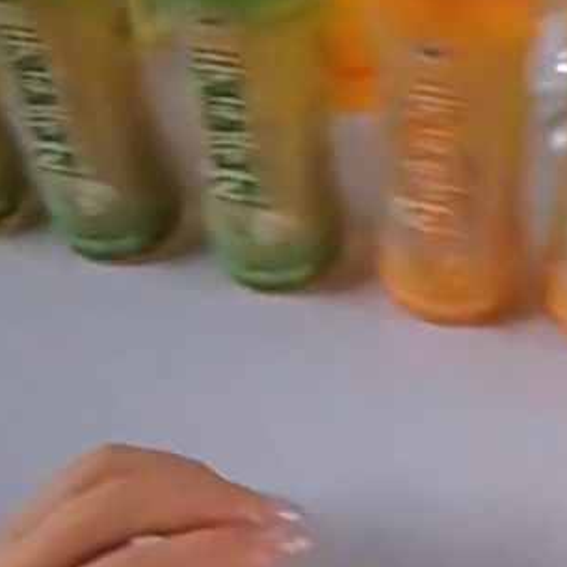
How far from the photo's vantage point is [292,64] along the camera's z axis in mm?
400

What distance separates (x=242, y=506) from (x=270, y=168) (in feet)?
0.54

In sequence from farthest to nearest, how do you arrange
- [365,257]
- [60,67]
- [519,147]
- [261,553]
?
1. [365,257]
2. [60,67]
3. [519,147]
4. [261,553]

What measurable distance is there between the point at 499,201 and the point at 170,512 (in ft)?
0.60

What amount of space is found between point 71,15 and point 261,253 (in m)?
0.13

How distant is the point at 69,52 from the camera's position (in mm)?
430

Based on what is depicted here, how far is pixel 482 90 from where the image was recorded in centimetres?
36.7

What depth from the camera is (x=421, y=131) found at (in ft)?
1.27

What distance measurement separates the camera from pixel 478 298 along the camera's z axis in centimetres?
44.8

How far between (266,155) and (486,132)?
96 mm

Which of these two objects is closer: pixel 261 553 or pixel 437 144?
pixel 261 553

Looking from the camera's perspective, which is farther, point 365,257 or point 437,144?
point 365,257

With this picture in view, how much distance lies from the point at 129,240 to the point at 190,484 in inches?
7.63

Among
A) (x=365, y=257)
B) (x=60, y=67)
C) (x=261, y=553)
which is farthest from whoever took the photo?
(x=365, y=257)

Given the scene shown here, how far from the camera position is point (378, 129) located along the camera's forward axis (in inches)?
16.01

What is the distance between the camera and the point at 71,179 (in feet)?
1.54

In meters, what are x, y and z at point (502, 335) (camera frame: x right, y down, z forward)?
(0.098, 0.023, 0.462)

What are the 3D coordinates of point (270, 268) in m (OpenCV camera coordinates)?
(-0.006, -0.007, 0.471)

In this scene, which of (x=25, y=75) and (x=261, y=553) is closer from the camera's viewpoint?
(x=261, y=553)

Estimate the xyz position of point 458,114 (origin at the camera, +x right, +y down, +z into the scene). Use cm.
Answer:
(6.4, -6.2, 37.7)

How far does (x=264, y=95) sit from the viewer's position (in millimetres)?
410

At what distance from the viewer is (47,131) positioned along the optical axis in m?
0.46

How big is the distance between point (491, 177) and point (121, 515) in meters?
0.19
